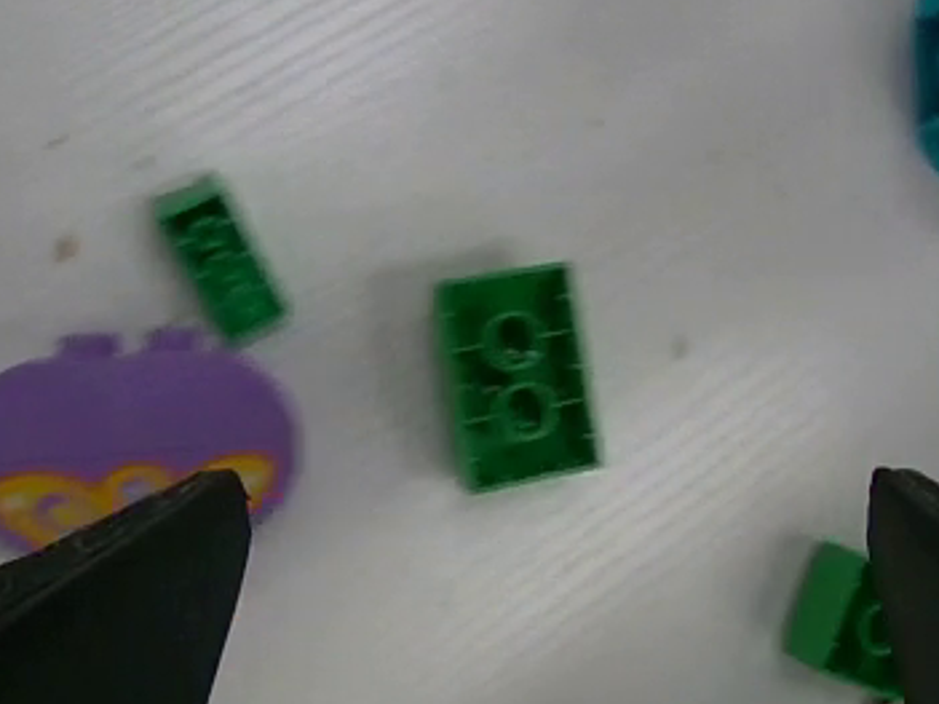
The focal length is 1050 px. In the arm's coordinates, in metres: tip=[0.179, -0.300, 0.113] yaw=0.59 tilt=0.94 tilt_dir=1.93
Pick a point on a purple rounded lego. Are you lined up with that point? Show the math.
Purple rounded lego: at (68, 437)
Spot straight below the gripper: (437, 454)
Offset right in the picture ≈ -0.075 m
Offset up in the picture ≈ 0.007 m
Picture right, in the arm's axes = (cos(yaw), sin(yaw)) = (cos(0.59), sin(0.59)) = (0.831, 0.556)
Picture up, in the arm's axes = (-sin(yaw), cos(yaw)) = (-0.556, 0.831)
Move = offset right · picture right + offset up · picture up = -0.075 · (0.831, 0.556) + 0.007 · (-0.556, 0.831) = (-0.066, -0.036) m
New position = tip + move = (0.179, -0.300) + (-0.066, -0.036) = (0.113, -0.336) m
Length of the move = √((-0.066)² + (-0.036)²) = 0.075 m
Lined up (within 0.02 m)? 0.075 ≥ 0.02, so no
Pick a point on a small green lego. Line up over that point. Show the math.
Small green lego: at (509, 330)
Spot straight below the gripper: (437, 454)
Offset right in the picture ≈ 0.014 m
Offset up in the picture ≈ 0.028 m
Picture right, in the arm's axes = (cos(yaw), sin(yaw)) = (cos(0.59), sin(0.59)) = (0.831, 0.556)
Picture up, in the arm's axes = (-sin(yaw), cos(yaw)) = (-0.556, 0.831)
Move = offset right · picture right + offset up · picture up = 0.014 · (0.831, 0.556) + 0.028 · (-0.556, 0.831) = (-0.004, 0.031) m
New position = tip + move = (0.179, -0.300) + (-0.004, 0.031) = (0.175, -0.269) m
Length of the move = √((-0.004)² + 0.031²) = 0.031 m
Lined up to begin with (within 0.02 m)? 0.031 ≥ 0.02, so no
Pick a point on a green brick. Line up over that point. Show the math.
Green brick: at (836, 633)
Spot straight below the gripper: (437, 454)
Offset right in the picture ≈ 0.096 m
Offset up in the picture ≈ -0.046 m
Picture right, in the arm's axes = (cos(yaw), sin(yaw)) = (cos(0.59), sin(0.59)) = (0.831, 0.556)
Picture up, in the arm's axes = (-sin(yaw), cos(yaw)) = (-0.556, 0.831)
Move = offset right · picture right + offset up · picture up = 0.096 · (0.831, 0.556) + (-0.046) · (-0.556, 0.831) = (0.105, 0.015) m
New position = tip + move = (0.179, -0.300) + (0.105, 0.015) = (0.284, -0.285) m
Length of the move = √(0.105² + 0.015²) = 0.106 m
Lined up to begin with (within 0.02 m)? 0.106 ≥ 0.02, so no
